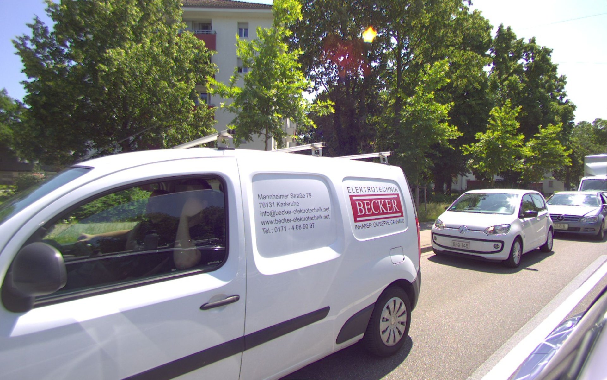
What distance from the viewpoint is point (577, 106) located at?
3421 cm

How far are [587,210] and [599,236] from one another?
0.79 meters

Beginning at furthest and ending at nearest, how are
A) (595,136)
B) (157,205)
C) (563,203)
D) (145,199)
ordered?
(595,136)
(563,203)
(157,205)
(145,199)

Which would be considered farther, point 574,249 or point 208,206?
point 574,249

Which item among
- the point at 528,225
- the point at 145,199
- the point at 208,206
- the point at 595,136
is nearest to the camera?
the point at 145,199

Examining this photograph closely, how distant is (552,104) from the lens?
3227cm

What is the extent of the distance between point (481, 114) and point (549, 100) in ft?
48.5

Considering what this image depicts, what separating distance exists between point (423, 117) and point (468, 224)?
801 cm

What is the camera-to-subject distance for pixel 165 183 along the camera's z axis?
1.76 metres

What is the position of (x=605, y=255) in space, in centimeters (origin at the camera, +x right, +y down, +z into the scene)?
(684, 149, 702)

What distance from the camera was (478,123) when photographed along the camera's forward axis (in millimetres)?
23718

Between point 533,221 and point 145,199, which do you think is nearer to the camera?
point 145,199

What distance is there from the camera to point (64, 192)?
1.45 metres

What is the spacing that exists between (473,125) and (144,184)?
87.8 ft

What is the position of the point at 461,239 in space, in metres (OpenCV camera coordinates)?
(3.24, 1.03, 6.27)

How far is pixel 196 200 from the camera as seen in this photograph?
6.47 feet

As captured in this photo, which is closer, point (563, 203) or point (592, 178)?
point (563, 203)

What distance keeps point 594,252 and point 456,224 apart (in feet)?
12.8

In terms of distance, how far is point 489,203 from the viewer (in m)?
7.90

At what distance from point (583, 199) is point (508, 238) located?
9.25 meters

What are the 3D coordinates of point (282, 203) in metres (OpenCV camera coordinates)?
(-0.12, 0.11, 2.18)

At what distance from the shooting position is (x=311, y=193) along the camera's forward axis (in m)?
2.38

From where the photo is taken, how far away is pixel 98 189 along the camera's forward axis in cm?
155
